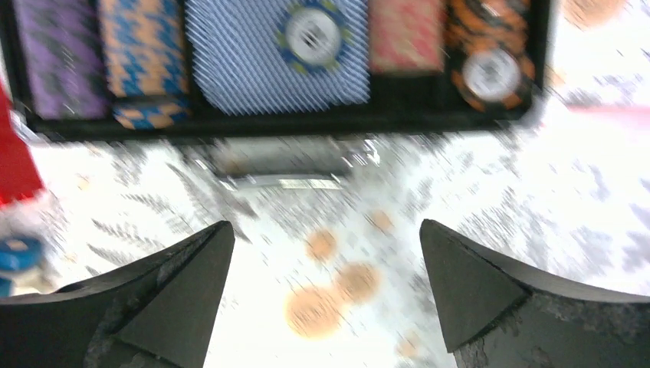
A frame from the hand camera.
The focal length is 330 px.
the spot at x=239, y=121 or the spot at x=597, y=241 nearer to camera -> spot at x=239, y=121
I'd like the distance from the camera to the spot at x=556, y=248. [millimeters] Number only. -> 234
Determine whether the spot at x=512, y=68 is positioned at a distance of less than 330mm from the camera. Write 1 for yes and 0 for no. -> 1
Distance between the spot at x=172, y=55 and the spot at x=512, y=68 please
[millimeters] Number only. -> 186
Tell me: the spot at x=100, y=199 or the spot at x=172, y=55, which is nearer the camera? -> spot at x=172, y=55
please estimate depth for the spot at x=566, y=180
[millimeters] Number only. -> 224
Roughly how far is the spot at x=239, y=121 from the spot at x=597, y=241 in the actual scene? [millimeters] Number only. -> 256
